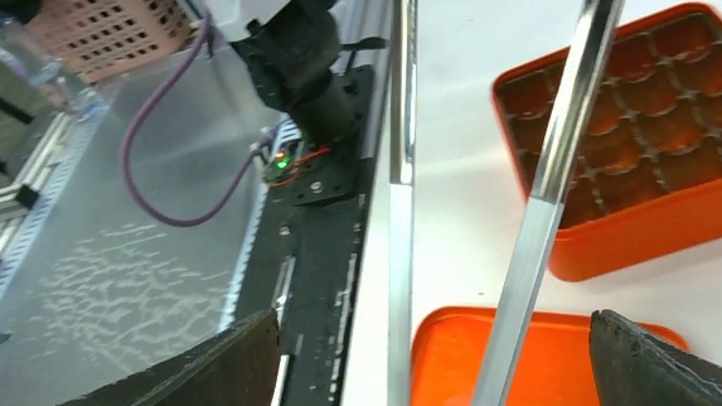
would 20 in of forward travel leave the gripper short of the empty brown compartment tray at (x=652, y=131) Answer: No
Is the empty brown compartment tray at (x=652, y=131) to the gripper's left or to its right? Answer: Right
